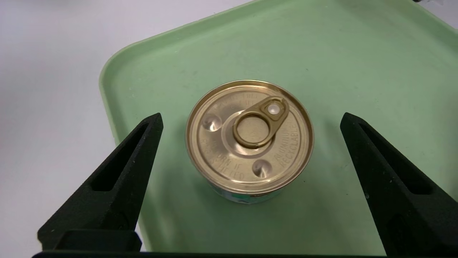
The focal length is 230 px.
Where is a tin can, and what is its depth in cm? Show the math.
Location: (250, 129)
Edge pixels: (209, 92), (289, 183)
Apparent size = √((289 - 209)² + (183 - 92)²) = 121 px
Physical size ≈ 6.5 cm
Depth = focal length · physical size / apparent size = 230 · 6.5 / 121 = 12.4 cm
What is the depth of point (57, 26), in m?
0.227
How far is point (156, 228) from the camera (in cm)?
13.4
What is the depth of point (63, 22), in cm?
23.0
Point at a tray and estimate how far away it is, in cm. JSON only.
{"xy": [360, 55], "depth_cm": 19.0}
